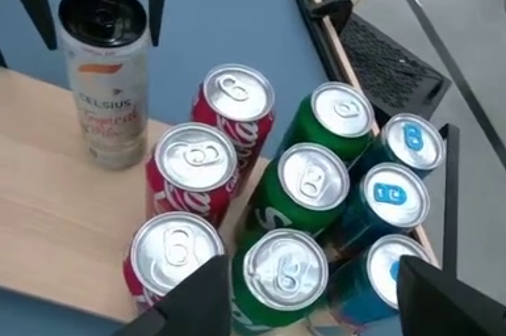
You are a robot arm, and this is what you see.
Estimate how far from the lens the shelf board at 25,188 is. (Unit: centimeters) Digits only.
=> 36.5
